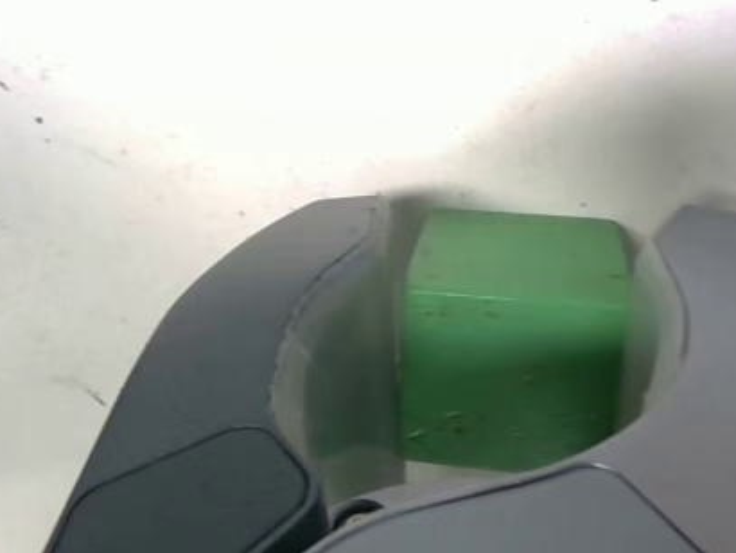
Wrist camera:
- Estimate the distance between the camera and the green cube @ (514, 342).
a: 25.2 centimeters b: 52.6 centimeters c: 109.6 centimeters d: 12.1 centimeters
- d: 12.1 centimeters
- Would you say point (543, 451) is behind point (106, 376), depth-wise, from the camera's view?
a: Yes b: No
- b: No
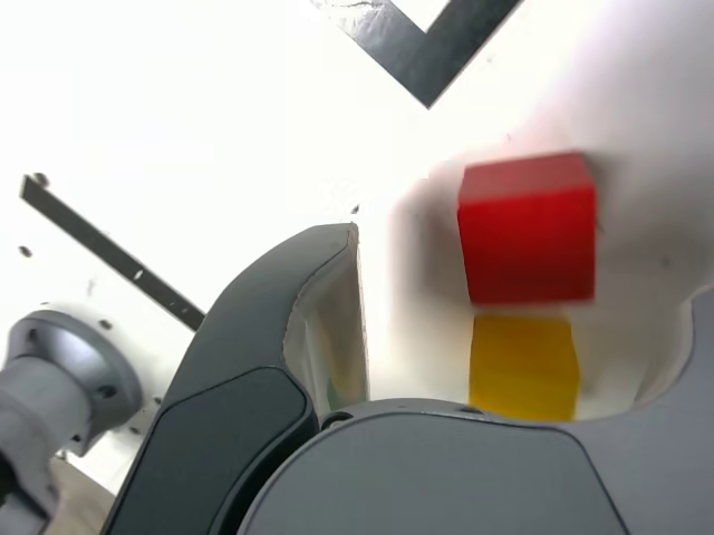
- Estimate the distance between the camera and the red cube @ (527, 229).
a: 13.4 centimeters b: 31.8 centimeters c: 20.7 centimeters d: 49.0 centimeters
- a: 13.4 centimeters
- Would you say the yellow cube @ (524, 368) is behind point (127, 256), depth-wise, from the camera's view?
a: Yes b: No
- b: No
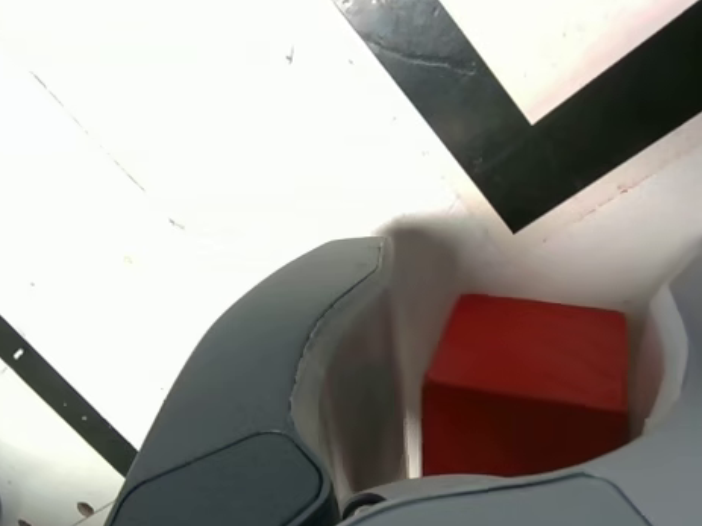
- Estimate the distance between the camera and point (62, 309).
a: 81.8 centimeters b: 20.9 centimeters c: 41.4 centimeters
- b: 20.9 centimeters
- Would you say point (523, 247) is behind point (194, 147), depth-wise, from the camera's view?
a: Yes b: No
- b: No
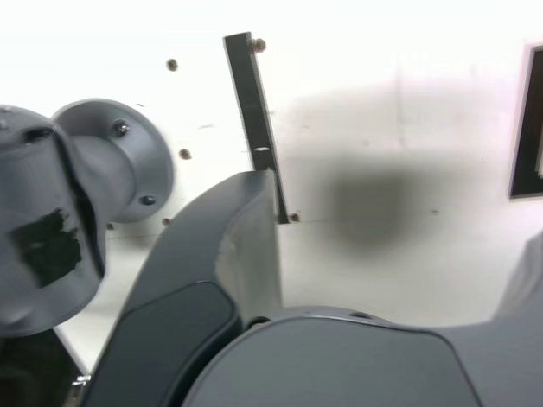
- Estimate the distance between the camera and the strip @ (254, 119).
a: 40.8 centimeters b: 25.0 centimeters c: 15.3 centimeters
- b: 25.0 centimeters
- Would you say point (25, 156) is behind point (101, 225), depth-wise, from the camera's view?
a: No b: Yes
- a: No
